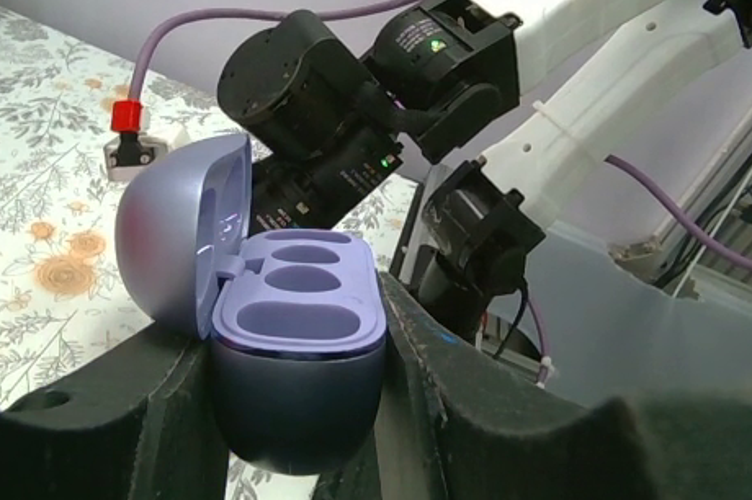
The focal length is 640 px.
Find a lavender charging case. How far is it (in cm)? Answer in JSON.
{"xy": [283, 304], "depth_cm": 9.9}
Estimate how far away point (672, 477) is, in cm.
3.1
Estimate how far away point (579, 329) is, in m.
0.643
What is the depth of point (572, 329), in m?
0.639
